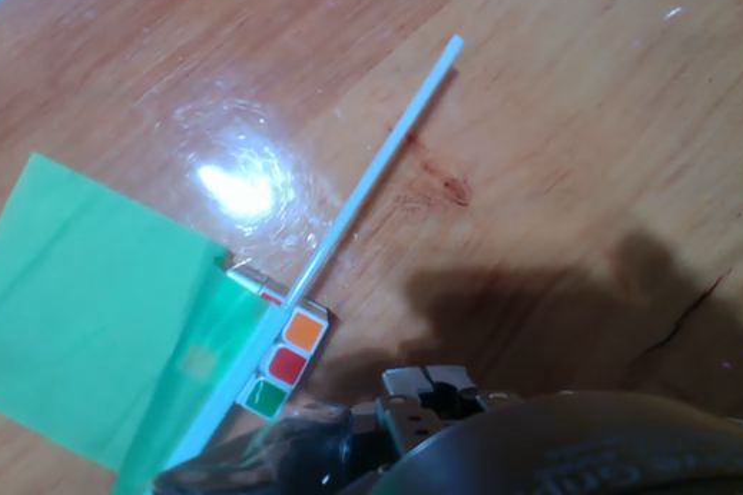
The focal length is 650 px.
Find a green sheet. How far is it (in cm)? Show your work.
Position in the image: (100, 322)
Opposite edges: (45, 435), (156, 214)
Size in the image = sqrt((156 - 45)^2 + (435 - 214)^2) = 247 px
Real size ≈ 13.7 cm
Distance from the camera = focal length * real size / size in the image = 650 * 13.7 / 247 = 36.1 cm
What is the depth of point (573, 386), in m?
0.363
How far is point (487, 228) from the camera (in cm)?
36.2
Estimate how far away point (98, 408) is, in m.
0.362
